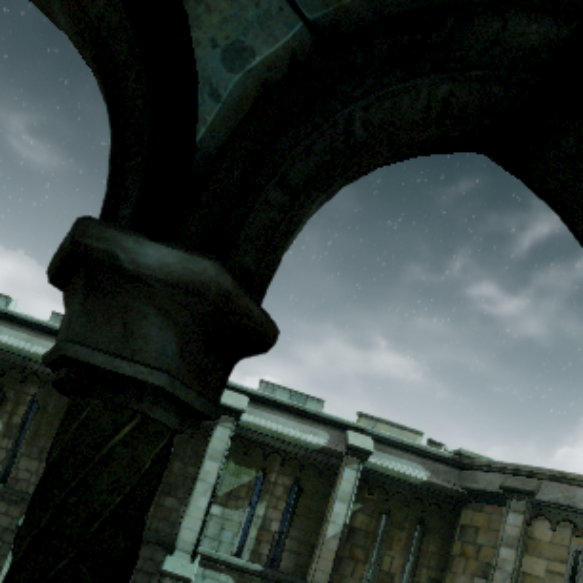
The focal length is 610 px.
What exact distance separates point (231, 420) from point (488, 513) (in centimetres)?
732

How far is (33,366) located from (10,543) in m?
4.66

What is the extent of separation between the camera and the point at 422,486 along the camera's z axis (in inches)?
642

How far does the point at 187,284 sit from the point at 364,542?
16.6 meters

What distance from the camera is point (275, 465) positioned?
16.1 metres

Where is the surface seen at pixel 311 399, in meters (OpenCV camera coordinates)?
(0.65, 3.81, 20.54)

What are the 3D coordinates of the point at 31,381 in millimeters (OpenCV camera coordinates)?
(-7020, 2507, 15844)

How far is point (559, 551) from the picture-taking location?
14.4m

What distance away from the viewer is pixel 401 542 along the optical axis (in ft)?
52.1

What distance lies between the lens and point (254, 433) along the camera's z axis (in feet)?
52.8

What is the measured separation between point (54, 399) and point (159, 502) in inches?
156

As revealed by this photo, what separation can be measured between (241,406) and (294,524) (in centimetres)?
351

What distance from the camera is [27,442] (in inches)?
599

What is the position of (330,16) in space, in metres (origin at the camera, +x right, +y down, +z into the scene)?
(0.05, -0.41, 1.04)

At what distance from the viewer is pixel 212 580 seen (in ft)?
48.0

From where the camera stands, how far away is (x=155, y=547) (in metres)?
14.7

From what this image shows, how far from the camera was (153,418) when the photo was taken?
88 cm
